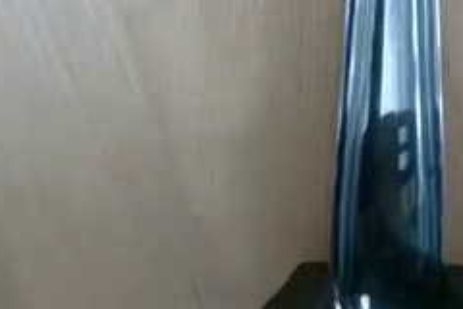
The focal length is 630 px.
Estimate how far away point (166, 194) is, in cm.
9.2
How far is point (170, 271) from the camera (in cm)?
9.6
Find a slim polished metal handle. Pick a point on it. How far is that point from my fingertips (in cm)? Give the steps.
Where the fingertips would meet: at (385, 296), depth ≈ 10.9 cm
Slim polished metal handle: at (384, 116), depth ≈ 8.7 cm
Forward = object depth - fingertip depth = 8.7 - 10.9 = -2.2 cm
Right of the fingertips ≈ -0.2 cm
Down from the fingertips ≈ -2.9 cm
Straight-line distance = √(forward² + right² + down²) = √((-2.2)² + (-0.2)² + (-2.9)²) = 3.6 cm
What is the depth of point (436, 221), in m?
0.092
